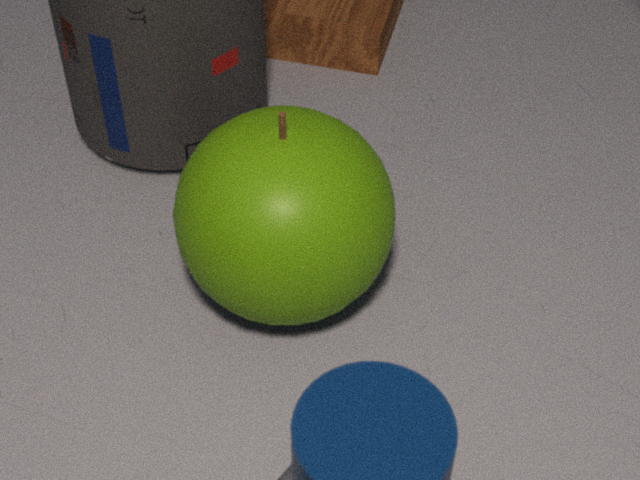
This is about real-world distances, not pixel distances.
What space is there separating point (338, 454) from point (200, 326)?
20.1 centimetres

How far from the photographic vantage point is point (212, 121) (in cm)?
40.9

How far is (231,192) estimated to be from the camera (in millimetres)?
324

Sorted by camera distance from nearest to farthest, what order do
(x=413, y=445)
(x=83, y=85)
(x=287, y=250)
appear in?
(x=413, y=445), (x=287, y=250), (x=83, y=85)

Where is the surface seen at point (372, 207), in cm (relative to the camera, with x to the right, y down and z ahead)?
(1.8, -1.1, 33.4)

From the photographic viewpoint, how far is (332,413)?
18.1cm

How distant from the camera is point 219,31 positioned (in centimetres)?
38.2

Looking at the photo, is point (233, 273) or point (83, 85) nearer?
point (233, 273)

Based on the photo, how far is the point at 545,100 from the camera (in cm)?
46.3

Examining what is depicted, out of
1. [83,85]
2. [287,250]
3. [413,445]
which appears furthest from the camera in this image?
[83,85]

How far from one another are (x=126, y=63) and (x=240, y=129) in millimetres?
70

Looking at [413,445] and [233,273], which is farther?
[233,273]

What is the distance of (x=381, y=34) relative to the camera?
0.463m

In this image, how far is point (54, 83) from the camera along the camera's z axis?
0.470m

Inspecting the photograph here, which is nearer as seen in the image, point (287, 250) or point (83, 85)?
point (287, 250)

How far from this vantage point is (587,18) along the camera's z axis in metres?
0.509

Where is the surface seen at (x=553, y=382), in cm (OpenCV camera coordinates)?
(8.3, 5.1, 35.4)

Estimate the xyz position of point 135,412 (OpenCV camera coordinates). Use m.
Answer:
(-0.064, 0.060, 0.344)

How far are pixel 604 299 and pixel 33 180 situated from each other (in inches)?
9.42

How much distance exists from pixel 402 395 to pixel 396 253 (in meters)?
0.214

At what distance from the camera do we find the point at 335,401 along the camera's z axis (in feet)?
0.599

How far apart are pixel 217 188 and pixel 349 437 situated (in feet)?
0.534
